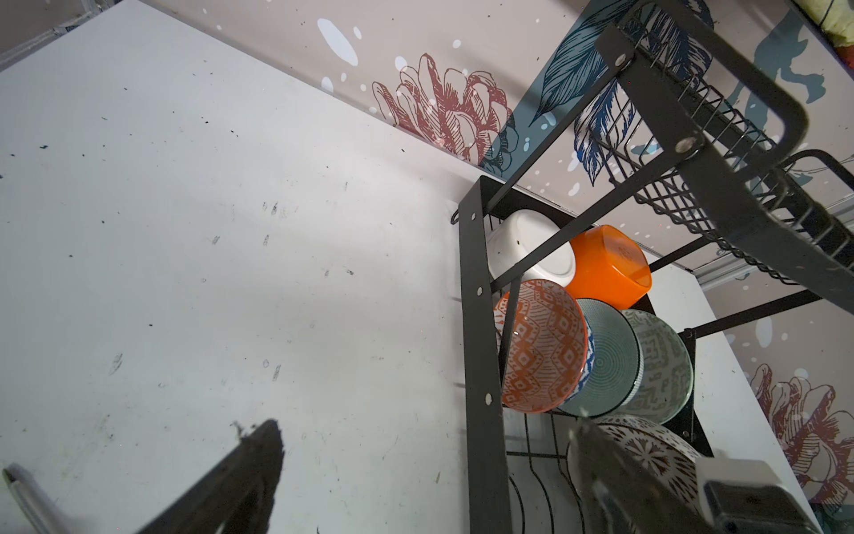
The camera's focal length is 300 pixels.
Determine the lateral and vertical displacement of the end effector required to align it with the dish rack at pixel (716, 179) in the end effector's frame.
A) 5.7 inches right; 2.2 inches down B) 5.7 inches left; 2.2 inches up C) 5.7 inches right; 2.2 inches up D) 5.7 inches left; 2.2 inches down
C
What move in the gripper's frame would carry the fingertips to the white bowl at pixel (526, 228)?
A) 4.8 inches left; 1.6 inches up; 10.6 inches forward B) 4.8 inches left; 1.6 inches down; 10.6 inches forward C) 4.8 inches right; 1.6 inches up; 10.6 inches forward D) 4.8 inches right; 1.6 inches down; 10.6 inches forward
D
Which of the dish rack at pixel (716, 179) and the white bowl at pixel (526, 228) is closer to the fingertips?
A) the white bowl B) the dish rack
B
